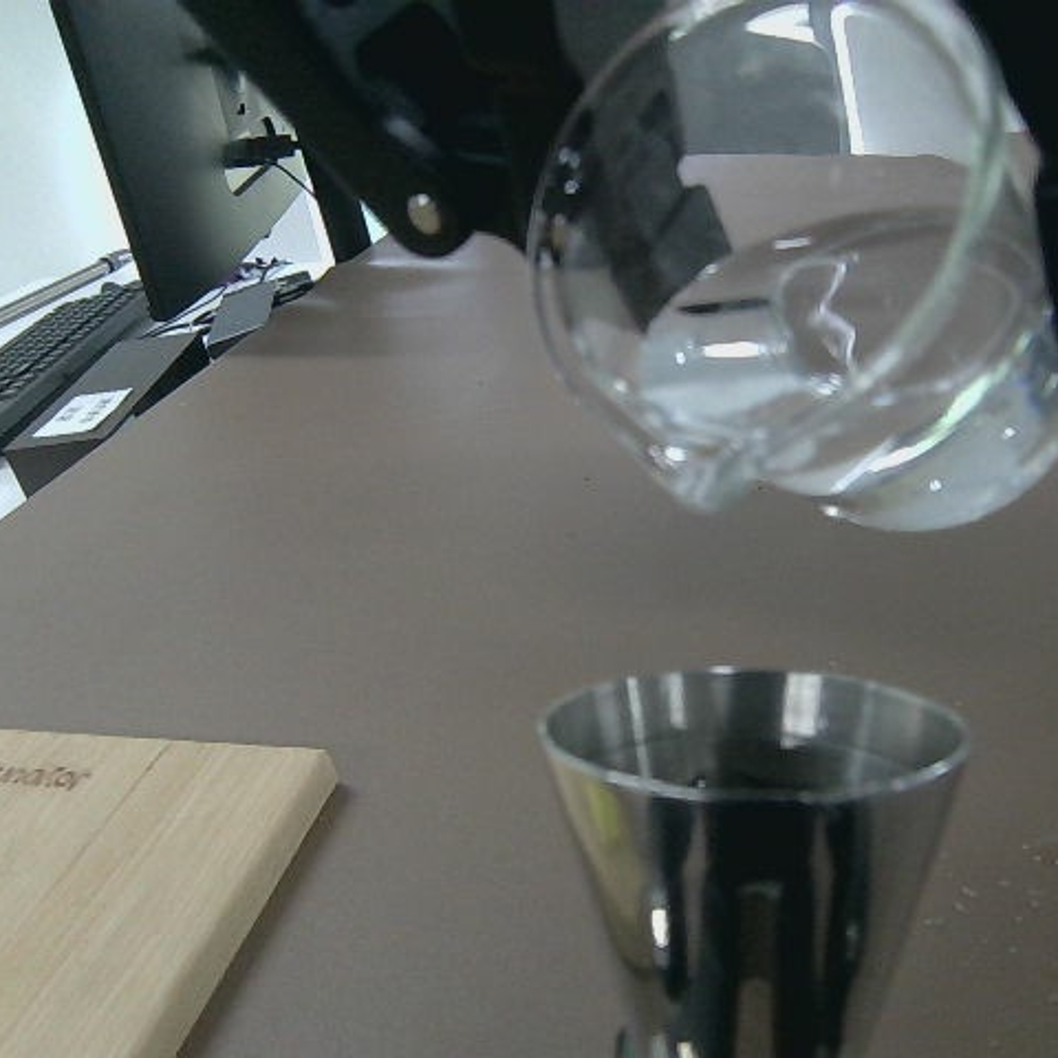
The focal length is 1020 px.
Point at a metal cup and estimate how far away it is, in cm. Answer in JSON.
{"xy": [757, 814], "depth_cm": 9.5}
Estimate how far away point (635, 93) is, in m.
0.111
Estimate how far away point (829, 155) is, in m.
0.107
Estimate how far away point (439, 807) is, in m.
0.360
